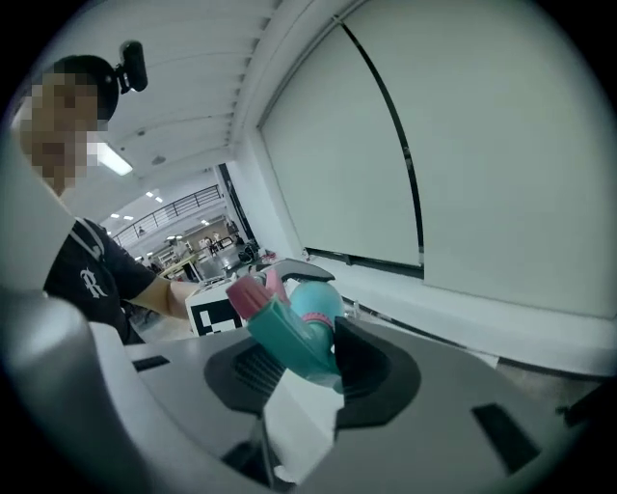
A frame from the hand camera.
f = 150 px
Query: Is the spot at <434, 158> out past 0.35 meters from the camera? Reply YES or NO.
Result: YES.
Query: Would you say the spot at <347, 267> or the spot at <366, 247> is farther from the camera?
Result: The spot at <347, 267>.
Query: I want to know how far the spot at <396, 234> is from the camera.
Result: 1.0 meters.
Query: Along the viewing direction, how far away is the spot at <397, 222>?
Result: 1.0 meters.
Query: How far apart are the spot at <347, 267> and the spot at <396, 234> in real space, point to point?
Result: 0.8 meters.
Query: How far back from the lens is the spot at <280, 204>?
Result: 2.2 meters.
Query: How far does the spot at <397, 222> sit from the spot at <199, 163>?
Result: 3.5 meters.
